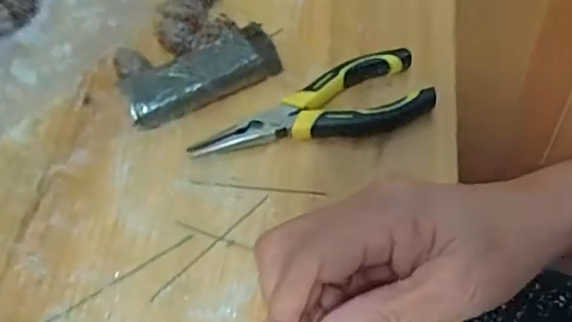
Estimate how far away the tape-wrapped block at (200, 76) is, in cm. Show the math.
Opposite edges: (128, 103), (273, 42)
Real size parallel to the image plane ~ 10.8 cm
Size in pixels = sqrt((273 - 128)**2 + (103 - 42)**2) = 157 px
Focal length ~ 540 px
Depth = focal length * real size / size in pixels = 540 * 10.8 / 157 = 37.1 cm
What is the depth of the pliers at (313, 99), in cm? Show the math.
Opposite edges: (187, 149), (435, 87)
Real size parallel to the image plane ~ 16.9 cm
Size in pixels = sqrt((435 - 187)**2 + (149 - 87)**2) = 256 px
Depth = focal length * real size / size in pixels = 540 * 16.9 / 256 = 35.6 cm
